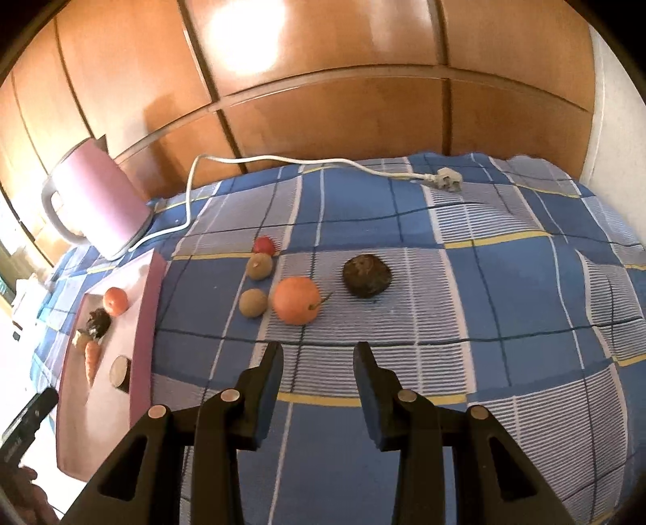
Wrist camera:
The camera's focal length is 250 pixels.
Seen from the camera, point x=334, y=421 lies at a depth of 153 mm.
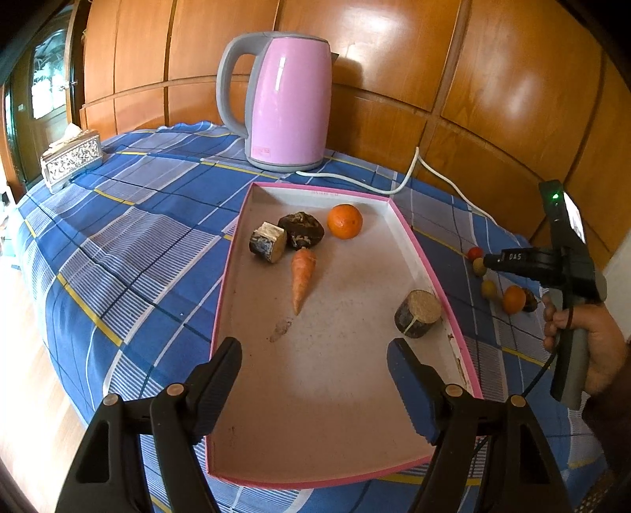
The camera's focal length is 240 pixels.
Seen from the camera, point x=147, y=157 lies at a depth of 390 mm.
